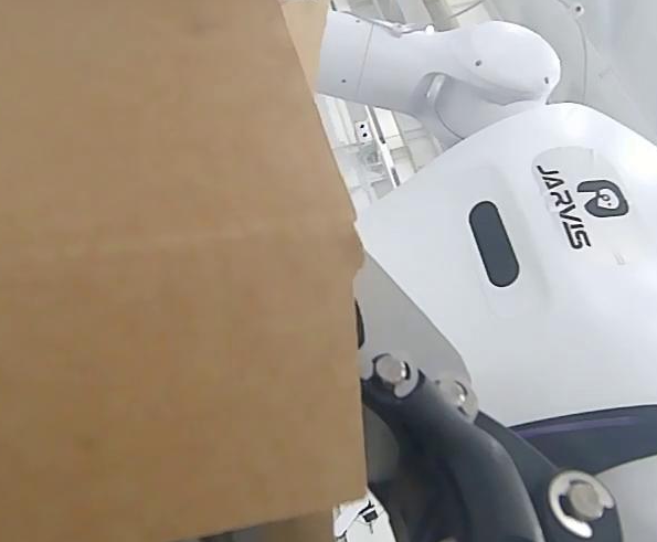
whether the broad cardboard panel at column 71, row 264 is farther from the viewer than the spot at pixel column 638, row 99
Answer:
no
How far back from the lens is the spot at pixel column 96, row 242, in millimeters? Number only.
Answer:
66
Work out how far the spot at pixel column 250, row 476 is from the camera's viewpoint. Give it in millimeters. Number only.
Answer:
63
Looking at this photo, what's the depth of the spot at pixel column 146, row 344, in millimeters? Number only.
Answer:
64
The spot at pixel column 644, row 115 or the spot at pixel column 176, row 393: which one is farther away from the camera?
Answer:
spot at pixel column 644, row 115
